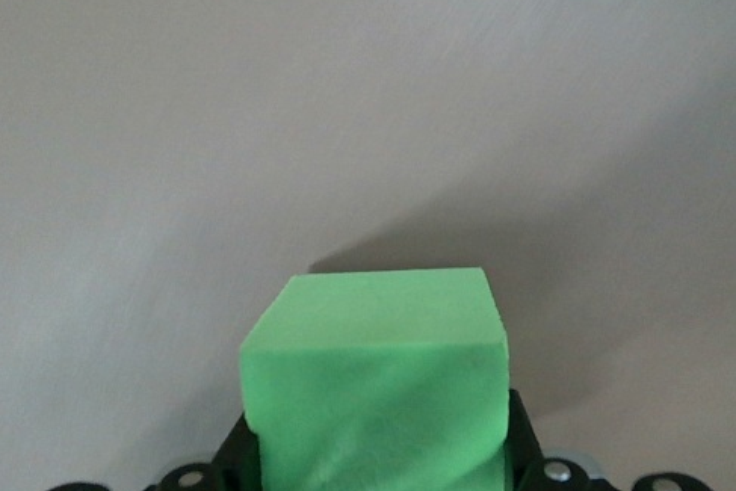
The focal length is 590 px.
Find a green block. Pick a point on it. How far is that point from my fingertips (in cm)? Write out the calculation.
Where the fingertips would meet: pixel (388, 413), depth ≈ 16.4 cm
Green block: pixel (374, 372), depth ≈ 12.1 cm
Forward = object depth - fingertip depth = 12.1 - 16.4 = -4.3 cm
Right of the fingertips ≈ 0.0 cm
Down from the fingertips ≈ -2.4 cm
Distance = sqrt(forward^2 + right^2 + down^2) = sqrt((-4.3)^2 + 0.0^2 + (-2.4)^2) = 4.9 cm
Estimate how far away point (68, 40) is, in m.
0.179
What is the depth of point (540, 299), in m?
0.187
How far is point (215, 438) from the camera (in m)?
0.196
